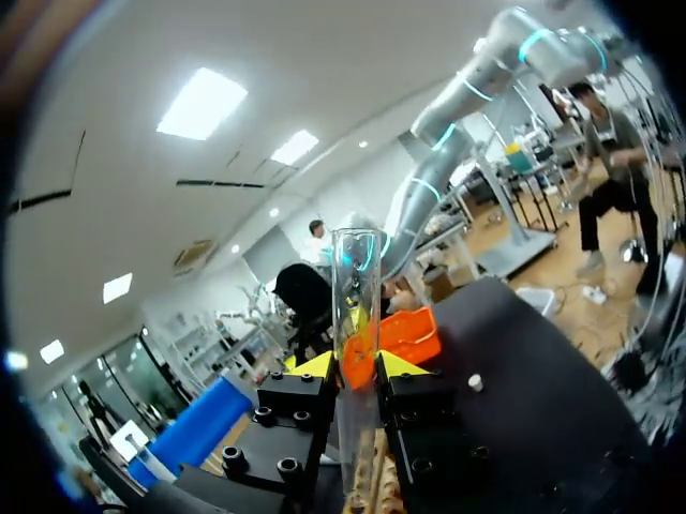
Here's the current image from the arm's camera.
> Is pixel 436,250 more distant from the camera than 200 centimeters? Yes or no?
Yes
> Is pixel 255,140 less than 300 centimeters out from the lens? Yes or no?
Yes
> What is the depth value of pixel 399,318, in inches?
About 24.4 inches
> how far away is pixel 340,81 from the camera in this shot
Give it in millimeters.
About 1923 millimeters
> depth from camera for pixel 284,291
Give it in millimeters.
About 317 millimeters
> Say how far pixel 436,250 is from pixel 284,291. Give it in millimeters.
About 2908 millimeters
